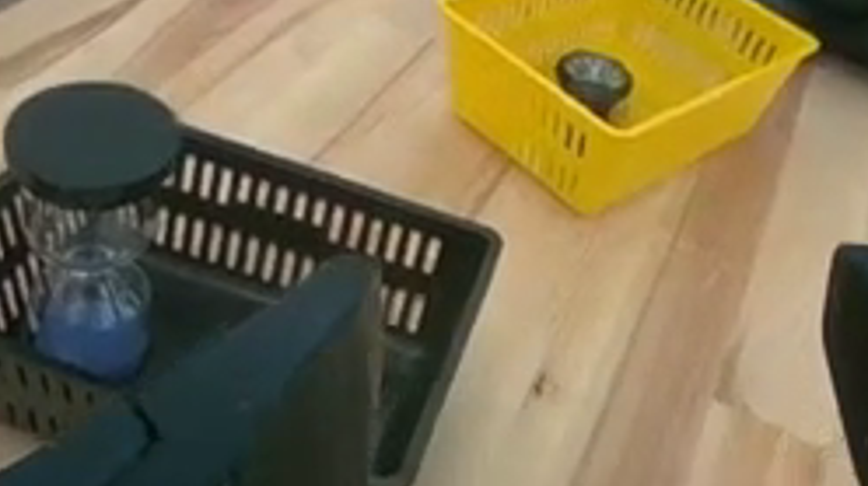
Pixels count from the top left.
Q: Moving the black basket at [253, 215] toward the dark cap at [92, 138]: up or down, as seen in the picture?
A: up
Q: Considering the gripper fingers open to 8cm, is the dark cap at [92, 138] too wide to fit between them? Write 1 for yes and 0 for no.
A: 0
Q: To bring the dark cap at [92, 138] to the black basket at [253, 215], is the motion to the right or to the left in the image?
A: right
